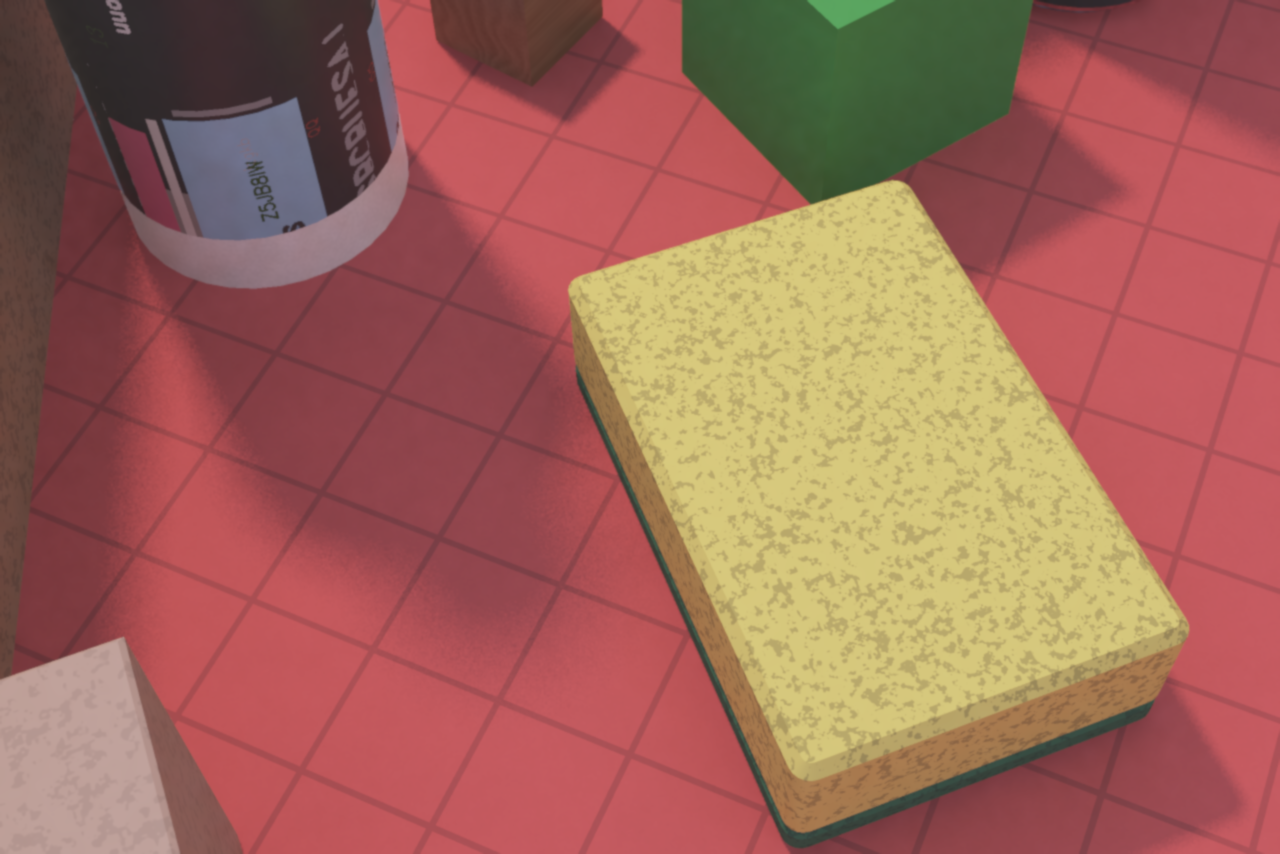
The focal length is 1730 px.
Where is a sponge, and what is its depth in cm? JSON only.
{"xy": [865, 511], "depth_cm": 28.2}
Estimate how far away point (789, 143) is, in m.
0.356
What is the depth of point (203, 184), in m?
0.326
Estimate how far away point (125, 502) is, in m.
0.323
